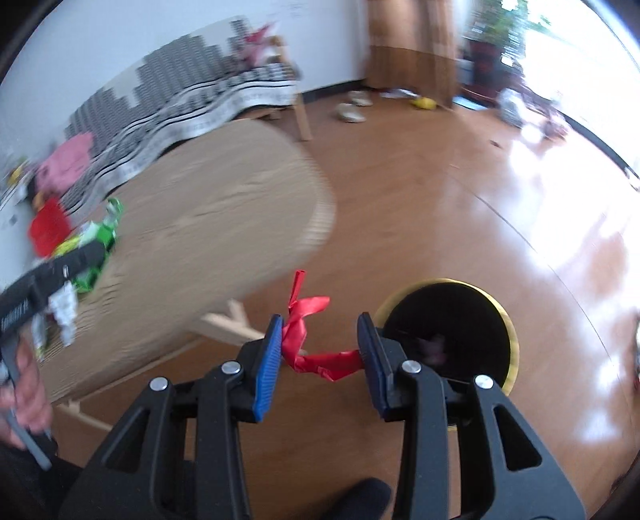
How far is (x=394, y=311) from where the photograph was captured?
1.246 ft

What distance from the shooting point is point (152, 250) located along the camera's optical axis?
0.277 metres

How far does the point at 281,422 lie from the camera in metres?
0.505

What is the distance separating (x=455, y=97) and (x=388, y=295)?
160.9 centimetres

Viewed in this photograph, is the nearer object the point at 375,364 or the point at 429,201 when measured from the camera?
the point at 375,364

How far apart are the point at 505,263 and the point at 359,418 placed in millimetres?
637

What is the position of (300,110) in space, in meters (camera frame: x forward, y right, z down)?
(1.125, -0.110, -0.811)

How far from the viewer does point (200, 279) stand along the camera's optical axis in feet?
0.750

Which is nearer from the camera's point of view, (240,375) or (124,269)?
(240,375)

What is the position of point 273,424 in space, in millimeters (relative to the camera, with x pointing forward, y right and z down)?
(505, -118, 401)

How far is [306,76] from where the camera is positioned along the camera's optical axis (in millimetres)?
1565

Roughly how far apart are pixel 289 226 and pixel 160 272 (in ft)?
0.549

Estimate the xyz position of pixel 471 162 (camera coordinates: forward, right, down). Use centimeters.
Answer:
(94.5, 72.3, -48.1)

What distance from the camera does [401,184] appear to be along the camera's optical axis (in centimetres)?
91.4

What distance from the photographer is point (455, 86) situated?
1189 mm

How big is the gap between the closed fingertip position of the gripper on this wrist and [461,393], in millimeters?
80

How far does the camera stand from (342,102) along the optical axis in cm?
160.2

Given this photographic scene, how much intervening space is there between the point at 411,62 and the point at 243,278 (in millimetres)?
2080

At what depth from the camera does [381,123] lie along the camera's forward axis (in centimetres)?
128.0

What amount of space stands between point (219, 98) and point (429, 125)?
46.04 inches

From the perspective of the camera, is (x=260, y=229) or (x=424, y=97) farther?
(x=424, y=97)

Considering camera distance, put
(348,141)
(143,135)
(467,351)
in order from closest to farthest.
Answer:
(467,351), (143,135), (348,141)

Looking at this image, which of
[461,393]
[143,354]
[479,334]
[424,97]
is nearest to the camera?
[461,393]

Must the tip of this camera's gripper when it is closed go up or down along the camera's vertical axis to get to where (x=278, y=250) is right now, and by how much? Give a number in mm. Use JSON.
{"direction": "up", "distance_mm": 48}

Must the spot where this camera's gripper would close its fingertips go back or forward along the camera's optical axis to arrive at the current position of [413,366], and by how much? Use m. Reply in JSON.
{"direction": "back", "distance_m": 0.055}

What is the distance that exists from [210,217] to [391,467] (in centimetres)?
61.6

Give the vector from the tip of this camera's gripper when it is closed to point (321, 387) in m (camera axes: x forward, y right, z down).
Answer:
(0.417, -0.002, 0.269)
